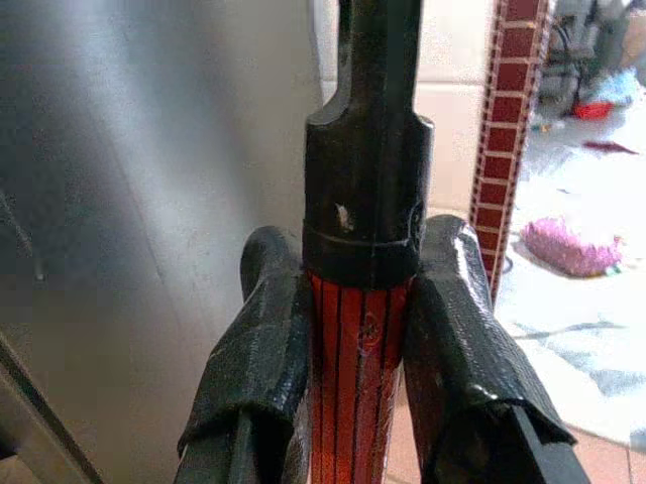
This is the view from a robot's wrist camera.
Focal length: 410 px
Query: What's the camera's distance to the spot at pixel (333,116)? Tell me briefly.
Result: Approximately 6.4 cm.
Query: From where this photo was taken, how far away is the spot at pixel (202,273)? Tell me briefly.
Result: About 53.5 cm from the camera.
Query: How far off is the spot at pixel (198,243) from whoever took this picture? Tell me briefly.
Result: 51.8 cm or so.
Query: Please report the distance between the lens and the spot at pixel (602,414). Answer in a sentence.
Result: I'd say 92.8 cm.
